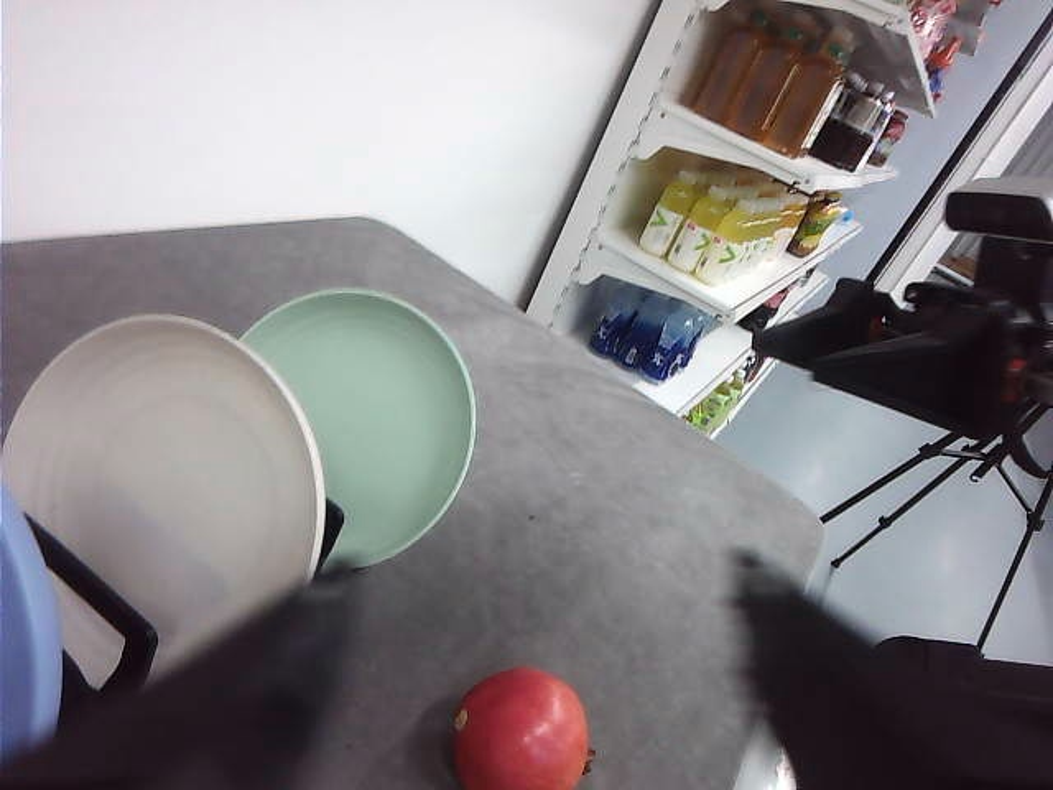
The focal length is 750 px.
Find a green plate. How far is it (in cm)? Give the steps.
Location: (379, 379)
Edge pixels: (329, 292), (427, 529)
Apparent size = √((427 − 329)² + (529 − 292)²) = 256 px
Real size ≈ 19.2 cm
Distance from the camera = focal length × real size / apparent size = 750 × 19.2 / 256 = 56.2 cm
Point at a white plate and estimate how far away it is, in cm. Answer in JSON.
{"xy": [162, 453], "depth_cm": 42.5}
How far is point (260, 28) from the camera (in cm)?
80.1
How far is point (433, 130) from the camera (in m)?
1.16
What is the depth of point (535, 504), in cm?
71.8
